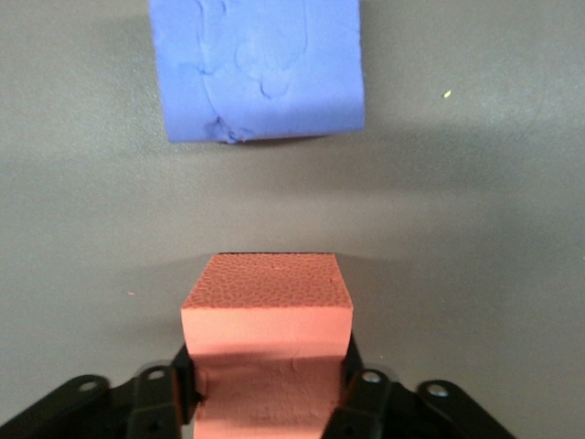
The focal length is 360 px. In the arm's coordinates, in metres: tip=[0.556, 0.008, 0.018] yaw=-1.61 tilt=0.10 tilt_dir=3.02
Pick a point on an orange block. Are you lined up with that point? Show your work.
Orange block: pixel (267, 344)
Going straight down, the gripper lands at: (273, 357)
Error right in the picture: about 0.001 m
Error up in the picture: about 0.028 m
Picture right, in the arm's axes = (cos(yaw), sin(yaw)) = (cos(-1.61), sin(-1.61)) = (-0.039, -0.999)
Picture up, in the arm's axes = (-sin(yaw), cos(yaw)) = (0.999, -0.039)
Move = error right * picture right + error up * picture up = 0.001 * (-0.039, -0.999) + 0.028 * (0.999, -0.039) = (0.028, -0.002) m
Target = tip + move = (0.556, 0.008) + (0.028, -0.002) = (0.584, 0.006) m
Distance to move = sqrt(0.028^2 + (-0.002)^2) = 0.028 m
Lined up (within 0.02 m)? 0.028 >= 0.02, so no
